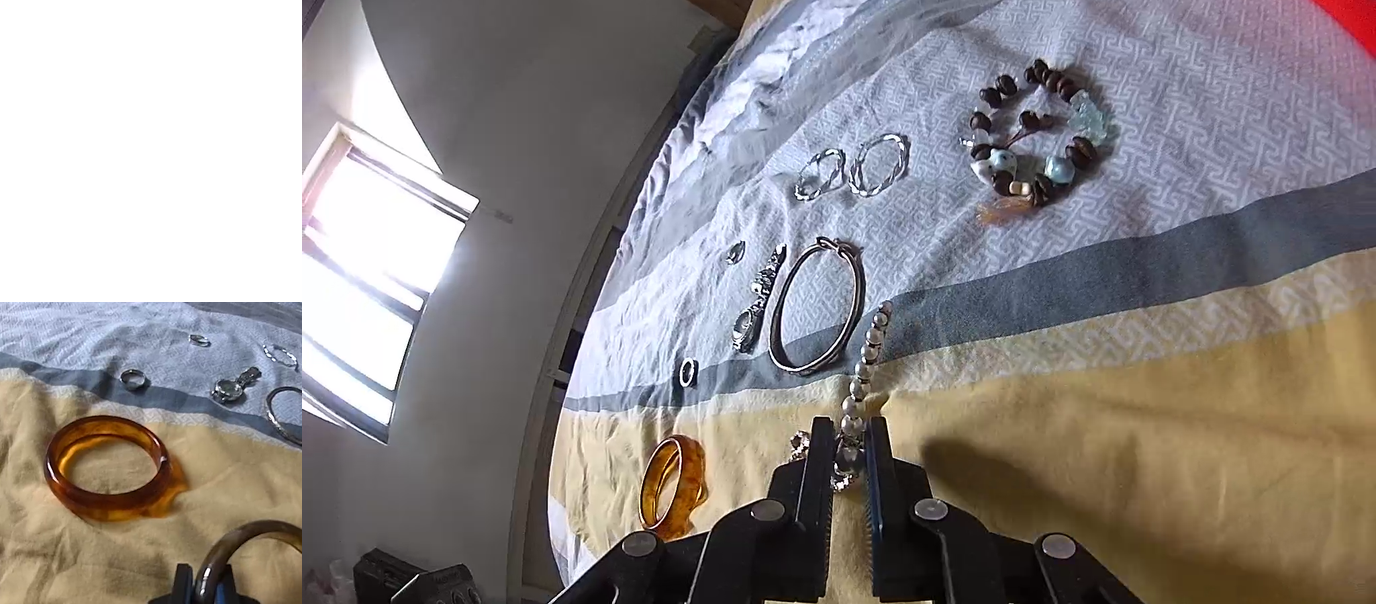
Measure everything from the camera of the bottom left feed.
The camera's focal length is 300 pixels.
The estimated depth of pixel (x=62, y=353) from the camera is 251 millimetres.
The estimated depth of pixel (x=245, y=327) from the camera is 326 millimetres.
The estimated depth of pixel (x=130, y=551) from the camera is 140 millimetres.
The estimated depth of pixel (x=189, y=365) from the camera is 259 millimetres.
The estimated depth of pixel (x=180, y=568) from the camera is 108 millimetres.
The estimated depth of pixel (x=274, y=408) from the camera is 233 millimetres.
